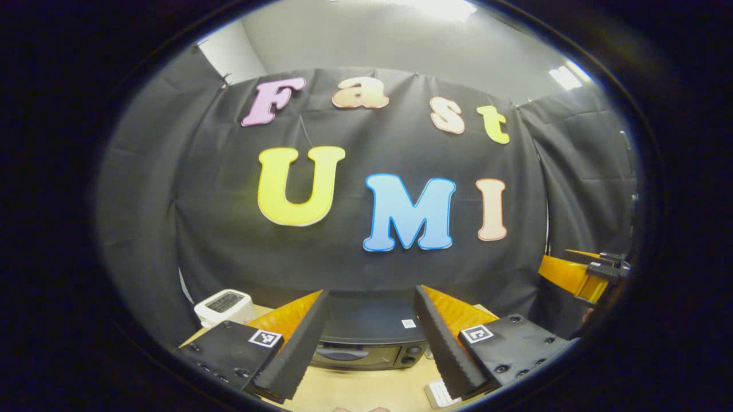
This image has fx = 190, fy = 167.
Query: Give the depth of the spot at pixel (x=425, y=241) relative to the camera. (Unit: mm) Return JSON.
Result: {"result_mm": 705}
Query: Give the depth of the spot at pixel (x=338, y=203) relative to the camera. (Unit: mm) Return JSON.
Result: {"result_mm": 671}
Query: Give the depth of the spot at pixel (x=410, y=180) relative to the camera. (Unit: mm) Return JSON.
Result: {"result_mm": 703}
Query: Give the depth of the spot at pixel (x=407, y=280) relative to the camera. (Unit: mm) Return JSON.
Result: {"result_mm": 701}
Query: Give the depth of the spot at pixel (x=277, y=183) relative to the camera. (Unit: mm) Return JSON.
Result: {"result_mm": 639}
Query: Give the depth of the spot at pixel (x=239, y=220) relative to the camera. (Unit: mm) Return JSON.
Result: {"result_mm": 621}
